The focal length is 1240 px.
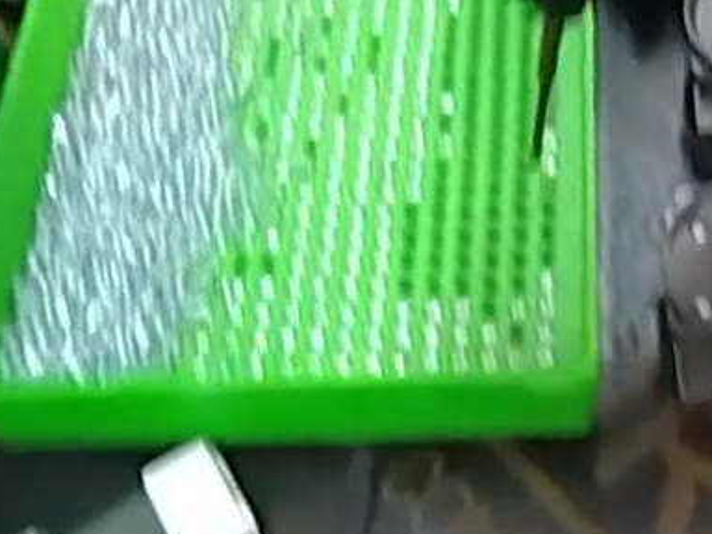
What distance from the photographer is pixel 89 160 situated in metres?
0.34

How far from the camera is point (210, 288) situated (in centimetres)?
32.0

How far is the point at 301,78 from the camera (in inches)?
13.81

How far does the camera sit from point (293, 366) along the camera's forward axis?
1.002ft

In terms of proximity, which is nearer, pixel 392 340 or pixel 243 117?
pixel 392 340

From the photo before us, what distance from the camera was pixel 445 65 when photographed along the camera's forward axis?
0.34 metres

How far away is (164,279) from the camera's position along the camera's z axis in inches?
12.72

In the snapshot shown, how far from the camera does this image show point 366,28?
355 mm

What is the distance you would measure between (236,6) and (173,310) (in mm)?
100

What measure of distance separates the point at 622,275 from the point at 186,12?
14.5 centimetres

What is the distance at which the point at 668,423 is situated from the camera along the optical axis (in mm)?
288

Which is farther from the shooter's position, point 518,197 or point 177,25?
point 177,25

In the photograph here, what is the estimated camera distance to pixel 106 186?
1.108 feet

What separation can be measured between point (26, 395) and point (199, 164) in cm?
8.2

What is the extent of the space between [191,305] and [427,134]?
0.246 ft

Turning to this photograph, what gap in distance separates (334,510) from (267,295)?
0.06 metres

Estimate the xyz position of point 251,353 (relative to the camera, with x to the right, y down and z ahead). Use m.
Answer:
(-0.024, 0.021, 0.309)

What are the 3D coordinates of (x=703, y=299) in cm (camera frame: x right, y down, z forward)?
(8.0, 0.7, 27.8)

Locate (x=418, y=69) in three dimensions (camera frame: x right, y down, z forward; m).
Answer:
(0.017, -0.054, 0.345)

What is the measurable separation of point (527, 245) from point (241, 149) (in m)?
0.08
